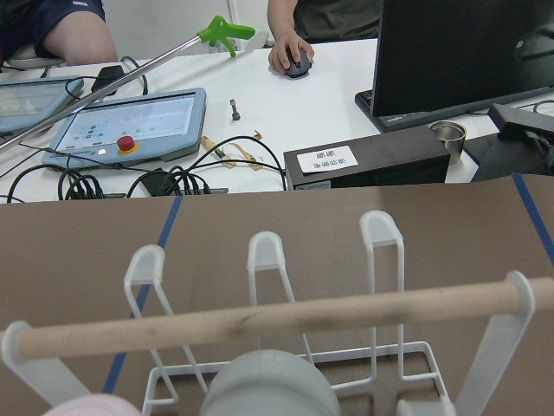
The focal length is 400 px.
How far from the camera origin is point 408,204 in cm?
45.0

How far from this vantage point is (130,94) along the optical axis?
3.112 feet

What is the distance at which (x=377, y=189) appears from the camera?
0.474m

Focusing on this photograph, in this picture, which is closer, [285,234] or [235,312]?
[235,312]

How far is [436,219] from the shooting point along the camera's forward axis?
429 mm

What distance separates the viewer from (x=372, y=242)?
219 mm

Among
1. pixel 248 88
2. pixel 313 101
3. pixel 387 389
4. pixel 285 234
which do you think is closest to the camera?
pixel 387 389

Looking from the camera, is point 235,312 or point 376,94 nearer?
point 235,312

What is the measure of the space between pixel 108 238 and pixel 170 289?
11.7cm

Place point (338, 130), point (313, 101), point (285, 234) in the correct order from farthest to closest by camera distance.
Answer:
point (313, 101), point (338, 130), point (285, 234)

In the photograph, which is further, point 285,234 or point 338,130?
point 338,130

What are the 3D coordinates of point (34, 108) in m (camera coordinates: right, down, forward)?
(-0.553, -0.222, 0.905)

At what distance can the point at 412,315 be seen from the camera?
170mm

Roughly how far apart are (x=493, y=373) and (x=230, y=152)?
59.2 centimetres

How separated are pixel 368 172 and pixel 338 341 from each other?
280mm

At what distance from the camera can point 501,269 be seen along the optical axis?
0.376 m

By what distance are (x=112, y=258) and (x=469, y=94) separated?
1.585 feet

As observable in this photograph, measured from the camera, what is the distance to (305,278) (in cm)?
39.3

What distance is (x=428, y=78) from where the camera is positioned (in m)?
0.493

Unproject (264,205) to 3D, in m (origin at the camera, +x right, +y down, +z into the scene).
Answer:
(-0.016, -0.001, 0.475)

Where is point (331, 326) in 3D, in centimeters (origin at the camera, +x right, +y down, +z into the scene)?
(2.3, 5.2, 17.4)

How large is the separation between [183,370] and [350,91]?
68.6cm

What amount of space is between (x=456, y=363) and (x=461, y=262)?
0.345 feet
